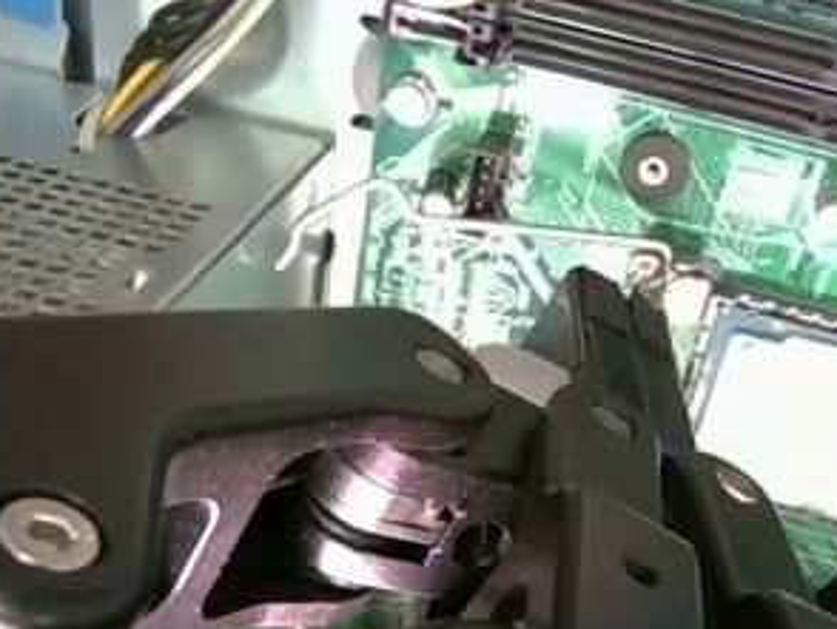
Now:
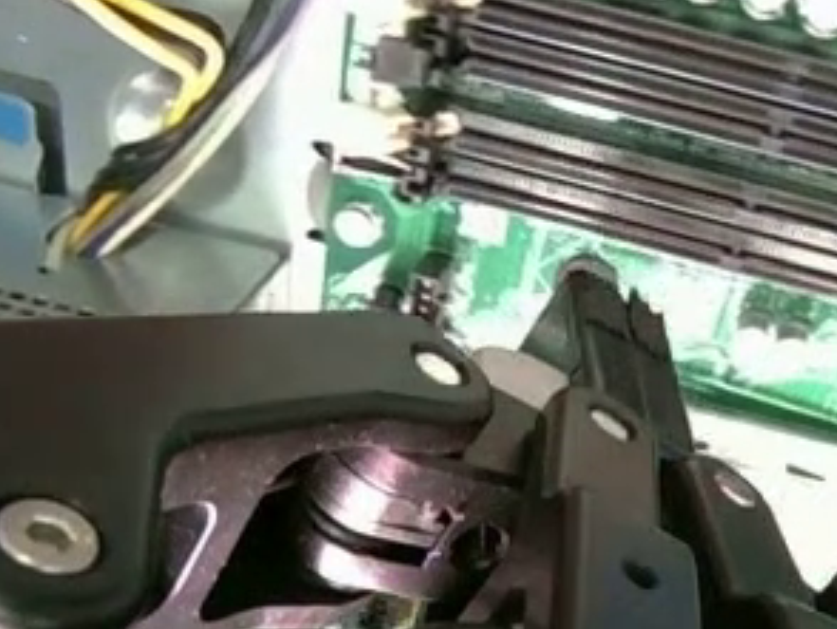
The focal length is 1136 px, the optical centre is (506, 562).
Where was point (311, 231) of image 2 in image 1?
[357, 118]
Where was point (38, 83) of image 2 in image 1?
out of view
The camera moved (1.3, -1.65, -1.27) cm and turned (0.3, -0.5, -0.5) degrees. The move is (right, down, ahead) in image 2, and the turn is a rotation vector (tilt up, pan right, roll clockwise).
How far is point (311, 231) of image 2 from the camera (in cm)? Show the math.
Same point in image 1: (357, 118)
Lens distortion: small
Corrected for the turn = (357, 118) rotated by (-0.3, 0.5, 0.5) degrees = (371, 124)
Shift in y = 124 - 231 = -107 px
Pixels from centre = 124 - 562 = -438 px
Depth = (focal length * move down - pixels from centre * move ahead) / shift = (1136 * (-1.65) - (-438) * (-1.27)) / (-107) = (-1874.4 - 556.26) / (-107) = -2430.66 / (-107) = 22.7 cm
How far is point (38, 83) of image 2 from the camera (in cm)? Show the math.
Same point in image 1: out of view, so can't triangulate
Depth by eye ≈ 21.5 cm
